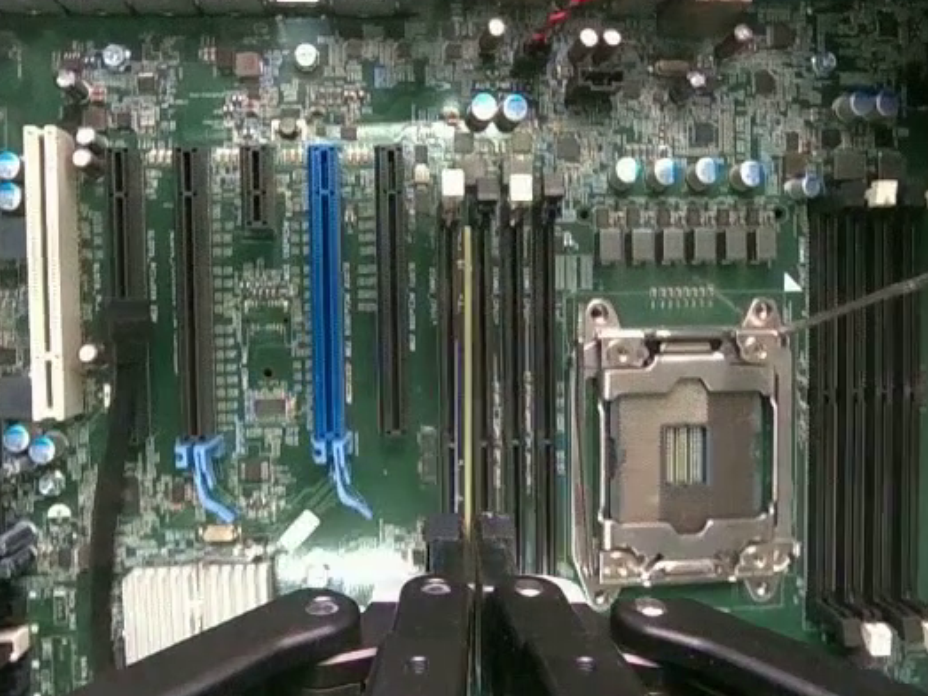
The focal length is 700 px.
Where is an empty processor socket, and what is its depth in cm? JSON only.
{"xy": [689, 446], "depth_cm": 23.1}
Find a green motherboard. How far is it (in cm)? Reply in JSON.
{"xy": [272, 366], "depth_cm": 22.3}
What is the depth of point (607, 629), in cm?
9.9
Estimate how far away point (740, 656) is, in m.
0.089
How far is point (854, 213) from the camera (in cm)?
22.7
